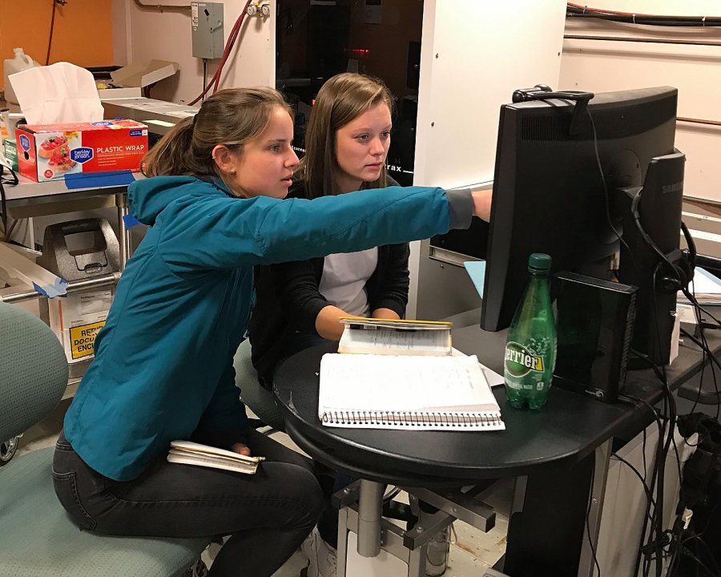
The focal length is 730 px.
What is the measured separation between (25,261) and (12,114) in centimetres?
46

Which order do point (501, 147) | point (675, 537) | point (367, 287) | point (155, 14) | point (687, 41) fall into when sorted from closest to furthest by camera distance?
1. point (501, 147)
2. point (675, 537)
3. point (367, 287)
4. point (687, 41)
5. point (155, 14)

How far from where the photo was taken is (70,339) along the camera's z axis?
7.70 feet

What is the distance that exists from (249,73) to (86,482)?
88.3 inches

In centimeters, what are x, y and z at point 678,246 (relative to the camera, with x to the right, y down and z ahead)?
(50, -7, 115)

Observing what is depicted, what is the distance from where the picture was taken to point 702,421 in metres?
1.43

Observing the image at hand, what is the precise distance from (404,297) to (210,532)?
0.80 meters

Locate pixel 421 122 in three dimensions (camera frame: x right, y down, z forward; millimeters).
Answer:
(172, -468, 2066)

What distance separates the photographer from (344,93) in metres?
1.72

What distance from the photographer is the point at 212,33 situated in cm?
319

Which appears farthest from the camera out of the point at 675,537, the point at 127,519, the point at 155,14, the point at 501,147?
the point at 155,14

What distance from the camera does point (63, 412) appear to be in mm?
2520

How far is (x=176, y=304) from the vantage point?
3.94 feet

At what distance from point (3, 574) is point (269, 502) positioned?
0.42m

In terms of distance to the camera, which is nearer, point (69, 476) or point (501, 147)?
point (501, 147)

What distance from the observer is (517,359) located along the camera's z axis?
3.35ft

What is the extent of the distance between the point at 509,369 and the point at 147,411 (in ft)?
1.92

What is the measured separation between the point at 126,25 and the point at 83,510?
133 inches

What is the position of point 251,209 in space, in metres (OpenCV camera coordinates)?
(-0.16, -0.11, 1.07)

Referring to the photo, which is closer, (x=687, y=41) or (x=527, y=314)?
(x=527, y=314)

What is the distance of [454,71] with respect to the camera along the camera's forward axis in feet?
6.78

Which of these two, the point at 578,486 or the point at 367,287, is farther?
the point at 367,287

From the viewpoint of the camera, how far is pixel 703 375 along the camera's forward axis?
1.36 meters
